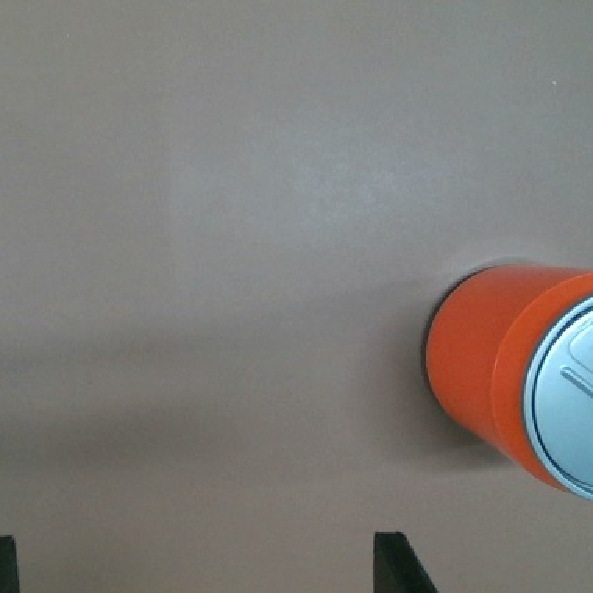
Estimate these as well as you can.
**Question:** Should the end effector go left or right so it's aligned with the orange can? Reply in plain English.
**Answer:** Relative to my fingers, the orange can is on my right.

